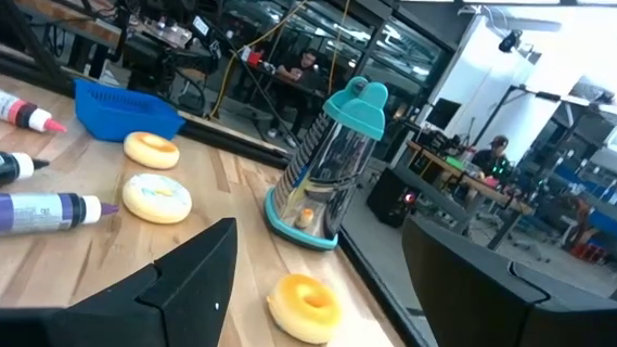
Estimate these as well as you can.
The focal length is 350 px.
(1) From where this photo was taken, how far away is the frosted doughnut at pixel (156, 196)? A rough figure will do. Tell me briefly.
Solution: Approximately 0.4 meters.
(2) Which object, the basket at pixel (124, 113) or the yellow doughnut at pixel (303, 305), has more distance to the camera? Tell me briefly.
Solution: The basket.
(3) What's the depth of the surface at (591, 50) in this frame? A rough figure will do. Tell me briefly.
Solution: It's about 4.0 meters away.
